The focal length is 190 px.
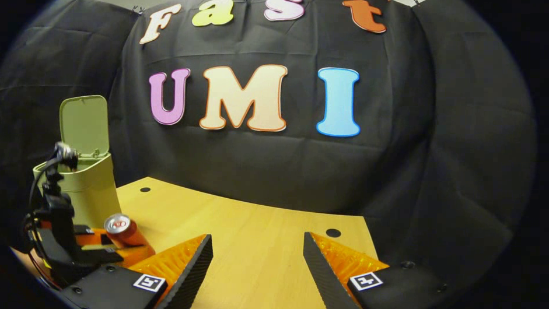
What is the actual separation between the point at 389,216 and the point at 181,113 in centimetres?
108.4

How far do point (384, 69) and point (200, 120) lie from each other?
31.47 inches

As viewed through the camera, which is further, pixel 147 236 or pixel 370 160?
pixel 370 160

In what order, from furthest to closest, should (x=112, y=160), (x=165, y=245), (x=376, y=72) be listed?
(x=112, y=160)
(x=376, y=72)
(x=165, y=245)

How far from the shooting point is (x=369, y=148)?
0.670 meters

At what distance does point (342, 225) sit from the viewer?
0.672 meters

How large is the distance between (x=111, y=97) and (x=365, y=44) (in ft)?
4.714

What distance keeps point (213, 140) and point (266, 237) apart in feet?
1.616

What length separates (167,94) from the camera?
2.562 ft

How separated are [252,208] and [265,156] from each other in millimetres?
255

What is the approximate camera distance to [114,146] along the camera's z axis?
0.940 m

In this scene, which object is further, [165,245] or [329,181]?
[329,181]

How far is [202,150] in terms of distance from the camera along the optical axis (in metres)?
0.809

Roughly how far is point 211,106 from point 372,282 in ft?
2.659

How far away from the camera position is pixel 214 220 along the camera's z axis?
649 millimetres

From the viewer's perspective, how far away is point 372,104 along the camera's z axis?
0.637m

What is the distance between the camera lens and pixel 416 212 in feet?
2.239

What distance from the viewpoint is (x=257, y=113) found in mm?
722

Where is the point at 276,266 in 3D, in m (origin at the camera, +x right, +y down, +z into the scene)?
(0.014, 0.342, 0.438)

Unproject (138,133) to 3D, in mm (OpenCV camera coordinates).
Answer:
(-757, -149, 881)

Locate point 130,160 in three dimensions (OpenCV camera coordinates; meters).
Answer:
(-0.881, 0.027, 0.946)

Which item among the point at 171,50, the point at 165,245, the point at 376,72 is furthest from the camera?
the point at 171,50

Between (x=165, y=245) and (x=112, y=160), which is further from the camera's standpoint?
(x=112, y=160)
